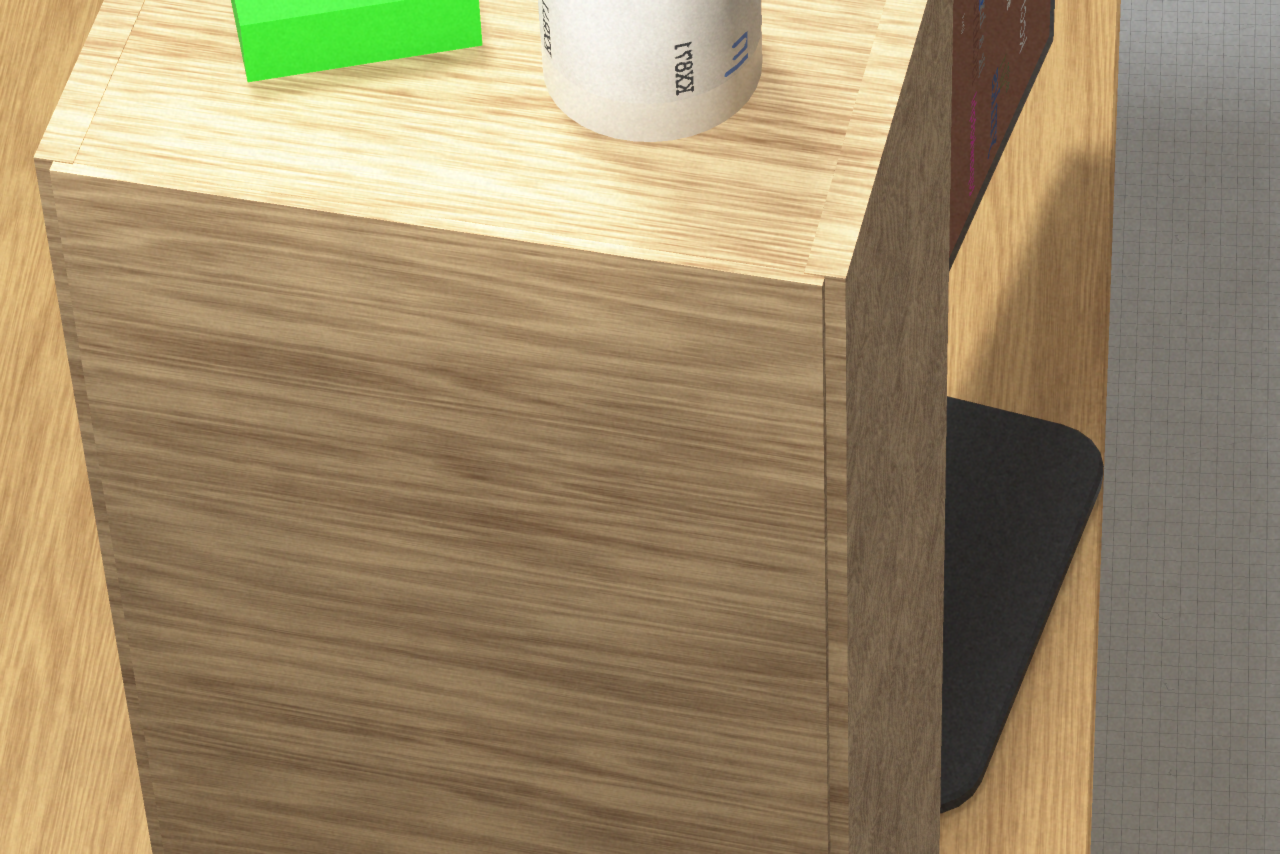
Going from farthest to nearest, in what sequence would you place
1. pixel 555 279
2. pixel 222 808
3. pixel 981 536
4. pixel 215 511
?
pixel 981 536, pixel 222 808, pixel 215 511, pixel 555 279

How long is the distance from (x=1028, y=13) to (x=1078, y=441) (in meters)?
0.187

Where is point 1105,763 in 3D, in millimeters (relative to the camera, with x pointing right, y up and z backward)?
(279, -202, -3073)

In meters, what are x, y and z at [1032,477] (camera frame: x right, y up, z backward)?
(0.168, -0.022, -2.199)

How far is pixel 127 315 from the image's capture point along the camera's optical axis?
1473 mm

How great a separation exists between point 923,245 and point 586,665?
162 millimetres

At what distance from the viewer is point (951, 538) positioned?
2.178 m

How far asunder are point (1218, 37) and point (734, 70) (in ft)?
6.893

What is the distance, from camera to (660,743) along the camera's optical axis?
156.2cm

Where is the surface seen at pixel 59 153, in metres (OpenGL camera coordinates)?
(-0.163, 0.077, -1.439)

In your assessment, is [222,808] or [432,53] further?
[222,808]

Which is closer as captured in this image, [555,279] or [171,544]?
[555,279]

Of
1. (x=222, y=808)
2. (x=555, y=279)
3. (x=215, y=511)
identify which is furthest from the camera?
(x=222, y=808)

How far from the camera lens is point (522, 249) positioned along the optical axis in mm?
1413

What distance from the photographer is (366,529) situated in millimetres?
1519

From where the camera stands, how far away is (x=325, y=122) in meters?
1.444

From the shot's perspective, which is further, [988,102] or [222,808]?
[988,102]

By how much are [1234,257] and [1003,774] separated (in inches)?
50.96

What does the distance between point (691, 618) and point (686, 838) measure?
108mm

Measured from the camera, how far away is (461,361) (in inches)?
57.22

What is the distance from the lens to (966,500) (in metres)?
2.192

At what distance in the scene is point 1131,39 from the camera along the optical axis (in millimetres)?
3492

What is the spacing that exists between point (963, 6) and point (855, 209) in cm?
69.4
